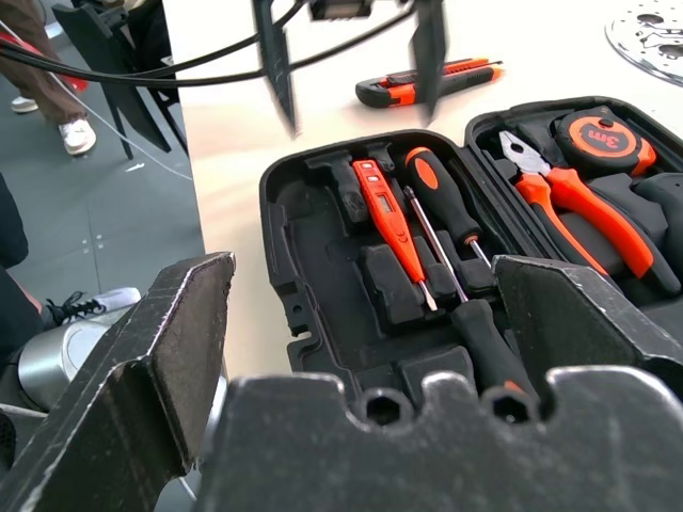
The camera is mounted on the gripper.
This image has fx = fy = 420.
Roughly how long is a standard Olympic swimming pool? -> An Olympic swimming pool is 50 metres long.
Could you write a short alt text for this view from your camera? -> A black gripper reaches towards an open tool case on a pale table.
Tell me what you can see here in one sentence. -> I can see an open black case of orange and black hand tools on a pale tabletop, with my dark gripper in front and people's feet on the grey floor to the left.
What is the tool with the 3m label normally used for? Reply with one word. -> Measuring
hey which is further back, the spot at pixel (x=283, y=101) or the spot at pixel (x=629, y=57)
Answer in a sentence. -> My answer is the spot at pixel (x=629, y=57).
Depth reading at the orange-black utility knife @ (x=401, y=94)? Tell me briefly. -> Somewhere near 36.0 centimeters.
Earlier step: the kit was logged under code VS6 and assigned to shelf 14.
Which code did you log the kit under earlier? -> The kit was logged under code VS6.
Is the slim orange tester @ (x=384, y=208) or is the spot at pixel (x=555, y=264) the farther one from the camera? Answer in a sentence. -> The slim orange tester @ (x=384, y=208) is farther.
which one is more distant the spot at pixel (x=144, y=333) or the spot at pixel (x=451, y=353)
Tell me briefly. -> The spot at pixel (x=451, y=353), by depth.
